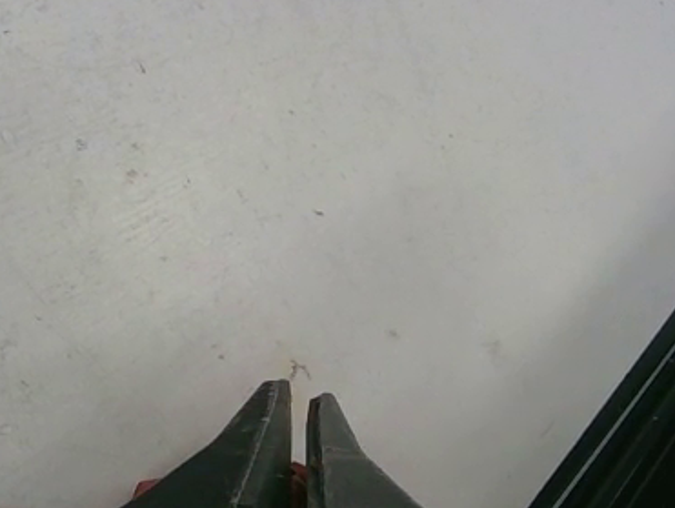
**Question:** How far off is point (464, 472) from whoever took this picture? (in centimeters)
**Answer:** Looks like 27.3 centimeters.

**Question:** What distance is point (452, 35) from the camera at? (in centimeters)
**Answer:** Maybe 34.8 centimeters.

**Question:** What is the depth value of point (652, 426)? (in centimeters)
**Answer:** Roughly 34.4 centimeters.

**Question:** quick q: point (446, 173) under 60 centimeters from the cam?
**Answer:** yes

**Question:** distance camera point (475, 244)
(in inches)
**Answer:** Close to 12.4 inches.

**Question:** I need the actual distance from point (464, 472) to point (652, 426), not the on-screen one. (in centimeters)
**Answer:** Estimated: 12.6 centimeters.

